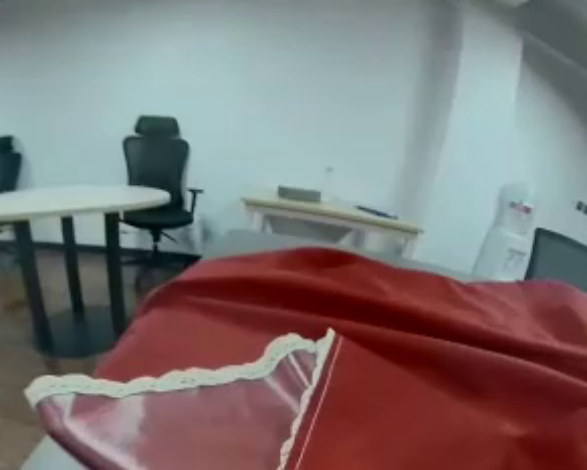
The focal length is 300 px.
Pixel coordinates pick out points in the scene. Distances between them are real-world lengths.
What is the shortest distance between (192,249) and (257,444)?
2.711m

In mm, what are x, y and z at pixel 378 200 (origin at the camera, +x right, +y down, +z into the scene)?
(719, -308, 2689)

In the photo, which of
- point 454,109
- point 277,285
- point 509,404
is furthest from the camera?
point 454,109

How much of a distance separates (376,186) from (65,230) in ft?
7.530

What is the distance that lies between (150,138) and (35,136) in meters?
1.274

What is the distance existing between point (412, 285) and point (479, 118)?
2.456m

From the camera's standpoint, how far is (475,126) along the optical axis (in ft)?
7.697

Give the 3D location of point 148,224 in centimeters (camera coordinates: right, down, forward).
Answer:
(-99.7, -11.1, 202.9)

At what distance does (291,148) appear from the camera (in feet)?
8.427

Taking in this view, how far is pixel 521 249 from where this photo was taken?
2471 millimetres

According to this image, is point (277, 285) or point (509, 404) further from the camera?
point (277, 285)

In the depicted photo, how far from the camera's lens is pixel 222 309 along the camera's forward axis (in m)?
0.306

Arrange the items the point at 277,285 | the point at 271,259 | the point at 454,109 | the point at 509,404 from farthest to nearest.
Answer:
1. the point at 454,109
2. the point at 271,259
3. the point at 277,285
4. the point at 509,404

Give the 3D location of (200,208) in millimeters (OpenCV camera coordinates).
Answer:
(-793, -250, 2646)

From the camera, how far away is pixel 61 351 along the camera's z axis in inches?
46.05

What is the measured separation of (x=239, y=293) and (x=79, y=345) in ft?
4.749

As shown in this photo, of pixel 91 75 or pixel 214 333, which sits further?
pixel 91 75

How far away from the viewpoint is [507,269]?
2487mm

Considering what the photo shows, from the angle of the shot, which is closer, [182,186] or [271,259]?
[271,259]

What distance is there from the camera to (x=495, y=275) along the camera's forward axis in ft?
8.208

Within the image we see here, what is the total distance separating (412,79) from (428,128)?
1.332 ft

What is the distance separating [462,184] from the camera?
8.058 feet

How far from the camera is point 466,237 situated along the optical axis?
2.625m
